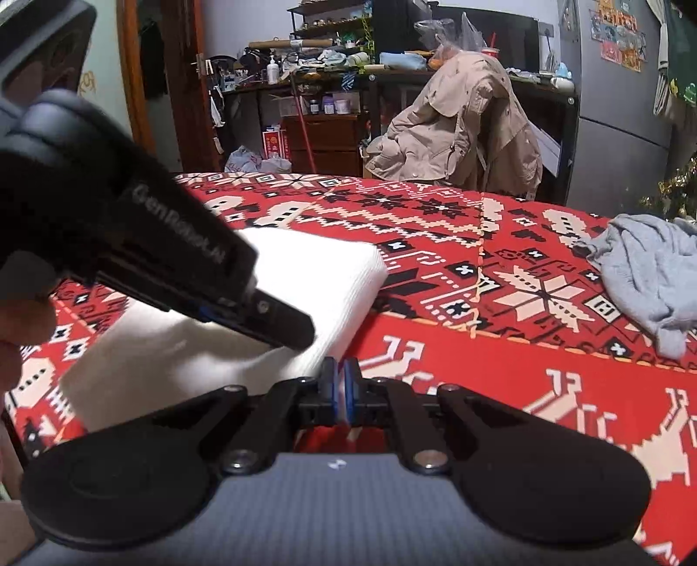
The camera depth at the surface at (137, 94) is 136 centimeters.
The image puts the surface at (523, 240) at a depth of 32 centimeters.
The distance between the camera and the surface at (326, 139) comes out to 171 centimeters.
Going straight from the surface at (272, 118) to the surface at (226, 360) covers 245 centimeters.
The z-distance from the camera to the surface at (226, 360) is 14 centimeters.
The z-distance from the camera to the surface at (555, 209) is 39 centimeters.
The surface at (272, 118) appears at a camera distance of 217 centimeters.
